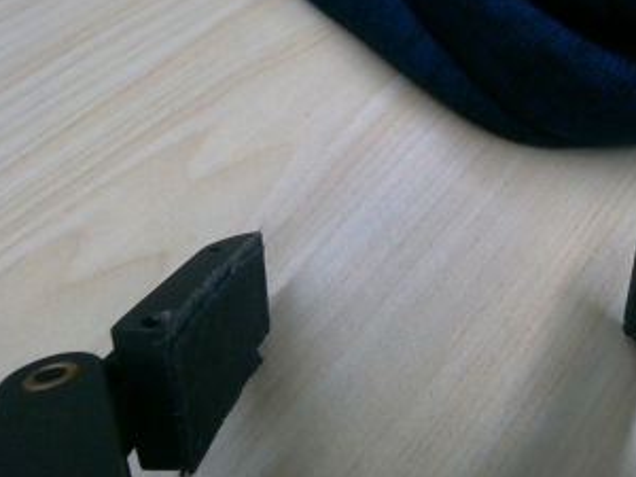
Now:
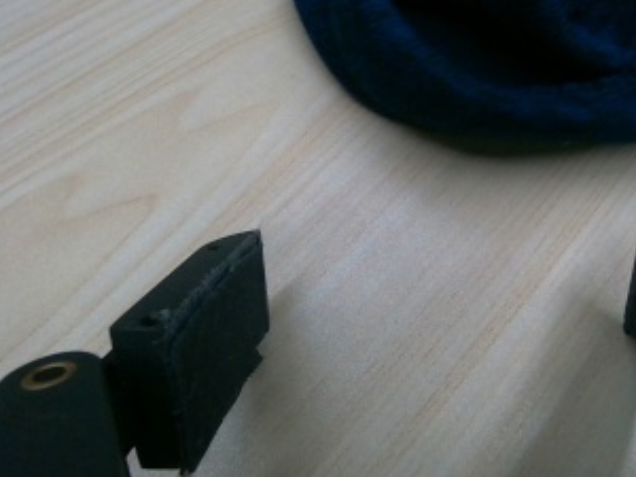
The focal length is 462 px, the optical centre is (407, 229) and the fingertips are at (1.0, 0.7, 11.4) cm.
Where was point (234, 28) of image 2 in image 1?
[242, 61]
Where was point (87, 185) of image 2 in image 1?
[93, 242]
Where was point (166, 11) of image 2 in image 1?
[169, 42]
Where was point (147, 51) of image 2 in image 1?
[151, 89]
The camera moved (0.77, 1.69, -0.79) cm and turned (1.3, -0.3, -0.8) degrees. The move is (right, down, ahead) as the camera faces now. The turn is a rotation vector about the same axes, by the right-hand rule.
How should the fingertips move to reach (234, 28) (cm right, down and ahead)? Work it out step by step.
Match in image 1: (242, 61)
Lens distortion: small
Without the rotation = (242, 61) rotated by (-1.3, 0.3, 0.8) degrees = (248, 71)
Disparity in y = 71 - 28 = 43 px
Pixels from centre = 71 - 229 = -158 px
Depth = (focal length · move down - pixels from centre · move ahead) / disparity = (462 · 1.69 - (-158) · (-0.79)) / 43 = (780.78 - 124.82) / 43 = 655.96 / 43 = 15.3 cm
Right of the camera = (x - centre x) · depth / focal length = (234 - 407) · 15.3 / 462 = -5.7 cm
Down from the camera = (y - centre y) · depth / focal length = (28 - 229) · 15.3 / 462 = -6.7 cm
From the fingertips = (right, down, depth) - fingertips = (-5.7, -6.7, 15.3) - (1.0, 0.7, 11.4) = (-6.7, -7.4, 3.9) cm
Would the fingertips close on that exact spot? no
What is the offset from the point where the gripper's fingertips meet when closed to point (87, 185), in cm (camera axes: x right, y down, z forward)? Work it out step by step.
Match in image 1: (93, 242)
Lens distortion: small
Without the rotation = (93, 242) rotated by (-1.3, 0.3, 0.8) degrees = (96, 248)
Disparity in y = 248 - 185 = 63 px
Pixels from centre = 248 - 229 = 19 px
Depth = (focal length · move down - pixels from centre · move ahead) / disparity = (462 · 1.69 - 19 · (-0.79)) / 63 = (780.78 - (-15.01)) / 63 = 795.79 / 63 = 12.6 cm
Right of the camera = (x - centre x) · depth / focal length = (87 - 407) · 12.6 / 462 = -8.7 cm
Down from the camera = (y - centre y) · depth / focal length = (185 - 229) · 12.6 / 462 = -1.2 cm
From the fingertips = (right, down, depth) - fingertips = (-8.7, -1.2, 12.6) - (1.0, 0.7, 11.4) = (-9.7, -1.9, 1.2) cm
Would the fingertips close on that exact spot? no
